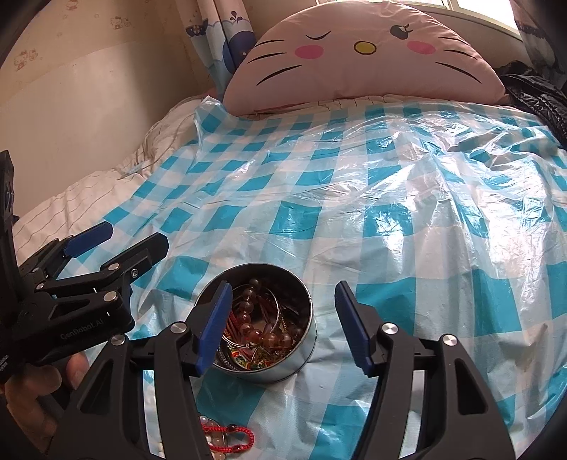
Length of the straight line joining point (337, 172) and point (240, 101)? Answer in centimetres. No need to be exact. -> 61 cm.
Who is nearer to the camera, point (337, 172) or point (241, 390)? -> Point (241, 390).
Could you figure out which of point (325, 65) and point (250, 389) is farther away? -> Point (325, 65).
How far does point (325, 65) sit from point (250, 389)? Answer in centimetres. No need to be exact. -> 83 cm.
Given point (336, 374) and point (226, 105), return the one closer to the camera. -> Point (336, 374).
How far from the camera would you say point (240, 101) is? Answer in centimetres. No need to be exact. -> 72 cm.
